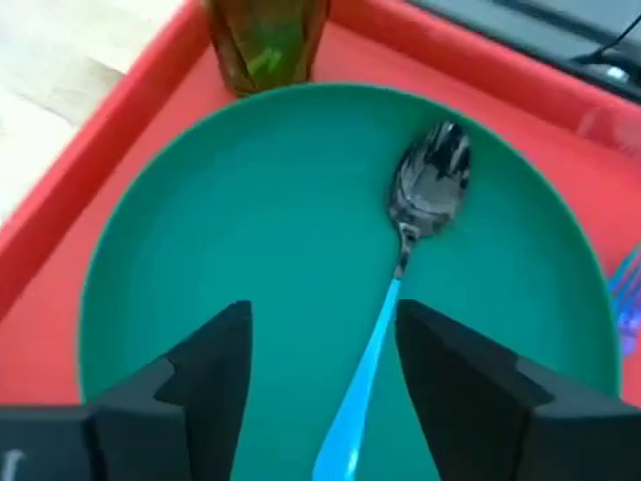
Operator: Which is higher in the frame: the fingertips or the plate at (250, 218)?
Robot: In the frame, the plate at (250, 218) appears higher than the fingertips.
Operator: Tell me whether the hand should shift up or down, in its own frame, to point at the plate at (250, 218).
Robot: In gripper coordinates, pointing straight at the plate at (250, 218) requires the gripper to move down.
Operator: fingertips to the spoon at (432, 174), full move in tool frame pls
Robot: Head 2.9 in right, 0.3 in up and 5.6 in forward.
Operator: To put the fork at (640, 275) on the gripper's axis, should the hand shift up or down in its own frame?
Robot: For pointing at the fork at (640, 275), the required vertical shift in gripper coordinates is down.
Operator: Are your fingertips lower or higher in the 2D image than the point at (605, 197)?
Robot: In the 2D image, the fingertips appear lower than the point at (605, 197).
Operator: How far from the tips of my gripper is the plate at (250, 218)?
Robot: I'd put it at 5.9 in.
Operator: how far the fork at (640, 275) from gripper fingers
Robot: 9.6 in, roughly.
